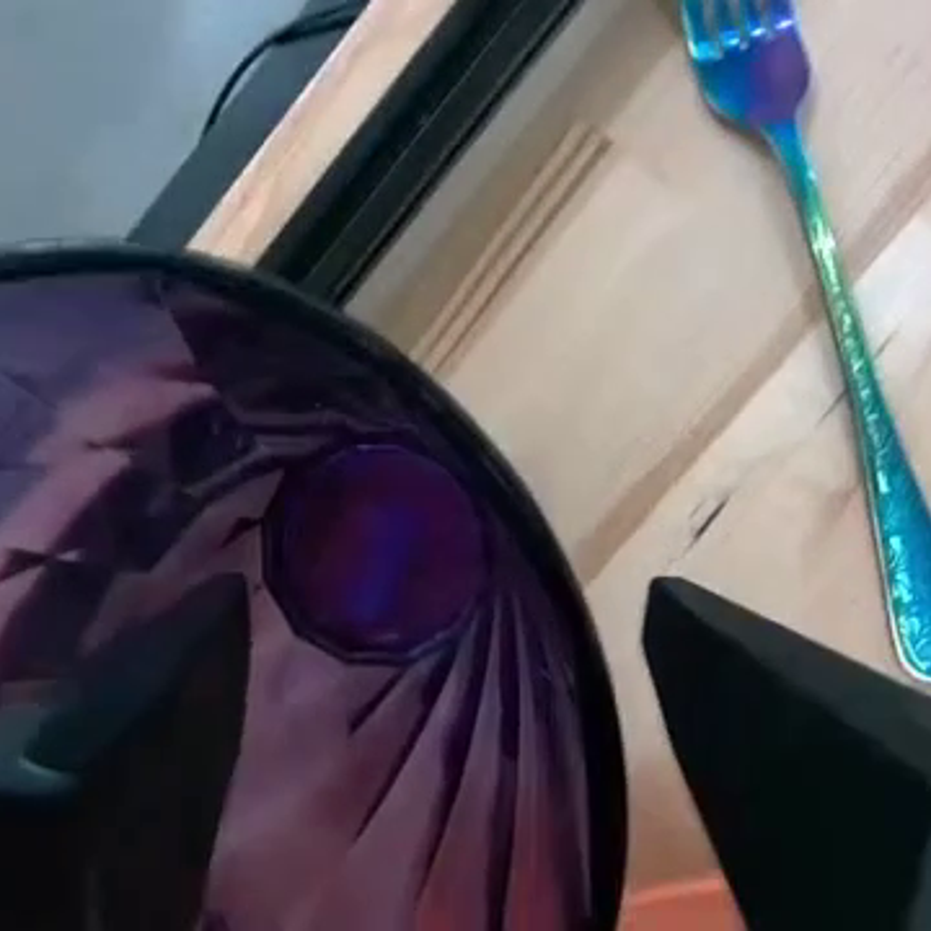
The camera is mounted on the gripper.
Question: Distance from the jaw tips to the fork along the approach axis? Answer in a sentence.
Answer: To be level with the fork, the gripper must still advance 4.8 in.

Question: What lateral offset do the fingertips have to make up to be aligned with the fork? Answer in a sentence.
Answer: The side offset from the fingertips to the fork works out to 2.8 in to the right.

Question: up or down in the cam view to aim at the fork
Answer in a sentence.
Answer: In this camera frame, the fingers aim at the fork once they move up.

